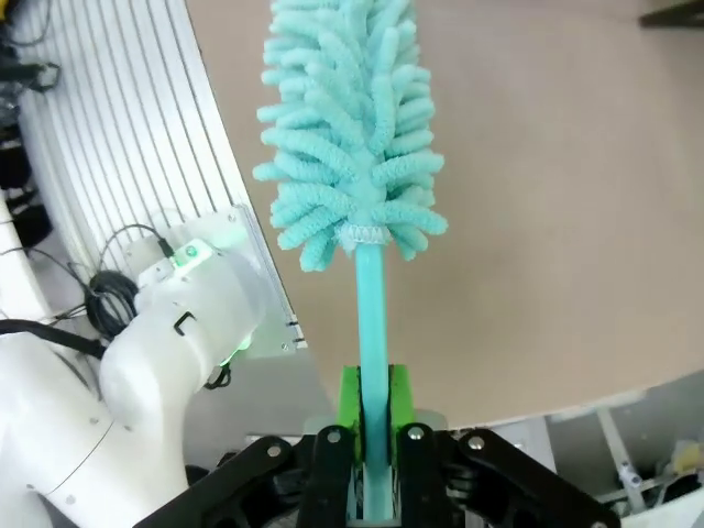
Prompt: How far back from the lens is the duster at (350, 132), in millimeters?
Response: Depth: 117 mm.

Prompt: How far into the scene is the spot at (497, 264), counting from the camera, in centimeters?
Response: The depth is 35.2 cm.

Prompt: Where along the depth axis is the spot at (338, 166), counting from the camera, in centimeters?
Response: The depth is 11.9 cm.

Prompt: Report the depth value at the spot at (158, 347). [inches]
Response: 15.2 in or so.

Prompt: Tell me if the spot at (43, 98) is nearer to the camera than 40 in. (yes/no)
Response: Yes.

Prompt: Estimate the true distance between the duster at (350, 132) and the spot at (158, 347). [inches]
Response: Estimated: 14.1 in.

